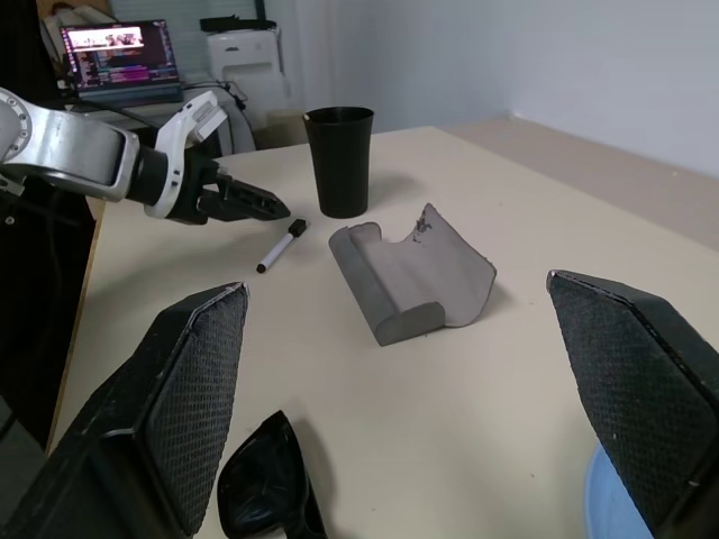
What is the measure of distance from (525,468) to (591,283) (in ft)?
0.650

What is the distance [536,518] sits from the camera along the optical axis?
8.63 inches

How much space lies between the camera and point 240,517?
22.6 cm

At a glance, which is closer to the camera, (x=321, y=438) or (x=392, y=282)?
(x=321, y=438)

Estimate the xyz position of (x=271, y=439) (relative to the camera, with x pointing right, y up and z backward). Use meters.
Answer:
(-0.047, -0.098, -0.257)

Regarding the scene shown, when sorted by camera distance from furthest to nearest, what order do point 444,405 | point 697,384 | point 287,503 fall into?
point 444,405, point 287,503, point 697,384

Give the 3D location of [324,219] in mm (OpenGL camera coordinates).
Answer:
(-34, 63, -536)

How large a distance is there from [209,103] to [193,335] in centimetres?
38.4

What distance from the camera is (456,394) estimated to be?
29.4 centimetres

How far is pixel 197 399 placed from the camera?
0.234 feet

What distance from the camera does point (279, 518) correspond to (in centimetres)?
22.0

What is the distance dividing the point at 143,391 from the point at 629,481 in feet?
0.258

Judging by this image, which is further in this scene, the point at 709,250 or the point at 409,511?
the point at 709,250

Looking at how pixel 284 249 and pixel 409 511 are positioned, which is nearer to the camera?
pixel 409 511

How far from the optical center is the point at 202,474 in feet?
0.238

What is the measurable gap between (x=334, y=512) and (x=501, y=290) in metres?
0.238

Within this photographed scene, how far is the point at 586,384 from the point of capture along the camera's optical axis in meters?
0.086

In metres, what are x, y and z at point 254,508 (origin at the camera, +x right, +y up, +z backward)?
(-0.050, -0.122, -0.227)

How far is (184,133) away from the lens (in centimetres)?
39.1

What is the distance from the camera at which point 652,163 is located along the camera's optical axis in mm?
664

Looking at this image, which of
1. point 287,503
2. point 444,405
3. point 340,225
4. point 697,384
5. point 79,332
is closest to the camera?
point 697,384

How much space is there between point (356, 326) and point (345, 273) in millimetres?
61

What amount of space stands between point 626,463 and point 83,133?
1.308ft
